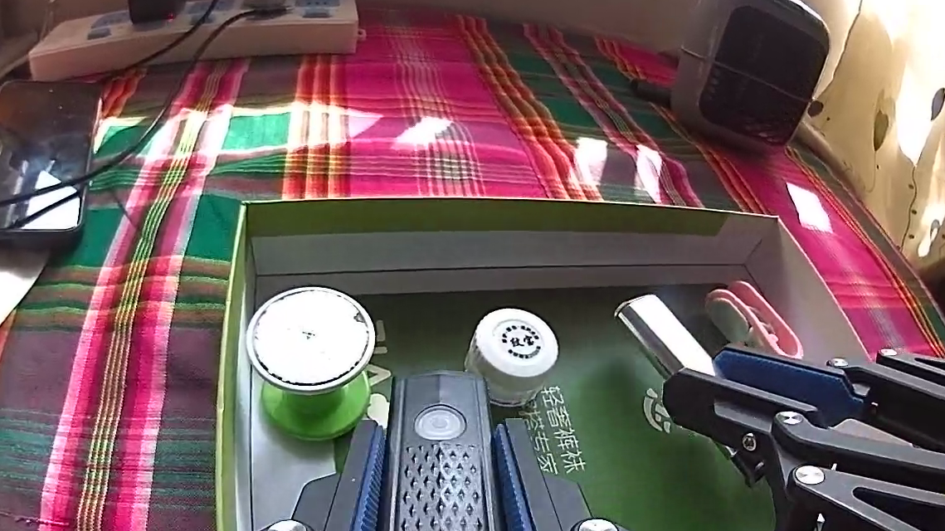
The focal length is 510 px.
> For a time-of-flight sensor at the lens, would the white cap at [512, 352] or the power strip return its echo earlier? Answer the white cap at [512, 352] or the power strip.
the white cap
> A graduated filter darkens the photo progressively toward its bottom edge. Which of the power strip or the white cap at [512, 352] gets darkened more?
the white cap
> If the gripper were directly over the green-and-white spool but should be over the white cap at [512, 352], which way should it shift to correct the error, right or left?
right
> Suppose a robot labels objects in order along a horizontal pass, and the white cap at [512, 352] gets a later label than the power strip. Did it start at the left or right?
left
> If a radar at the camera scanned the scene, which of the power strip or the green-and-white spool would give the longer echo delay?
the power strip
> In a Cartesian frame with y pointing up over the image, would subtracting the y of the power strip from the y of the green-and-white spool give a positive or negative number?
negative
